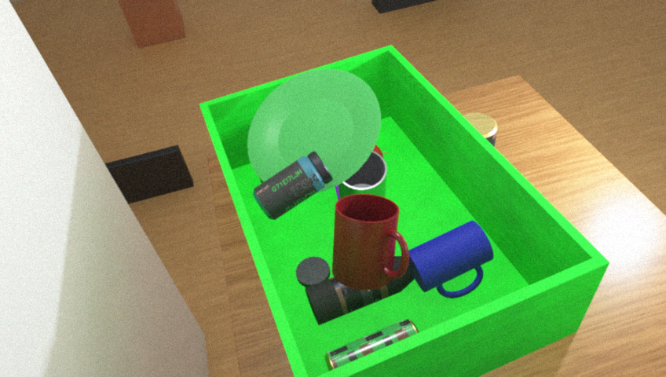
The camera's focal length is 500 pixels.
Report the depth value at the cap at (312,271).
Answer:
About 838 mm from the camera.
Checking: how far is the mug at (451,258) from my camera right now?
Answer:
716 mm, roughly.
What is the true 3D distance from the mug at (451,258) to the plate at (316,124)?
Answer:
I'd say 344 mm.
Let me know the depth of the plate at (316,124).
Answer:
Roughly 897 mm.
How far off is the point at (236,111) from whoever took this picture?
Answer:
969 mm or so.
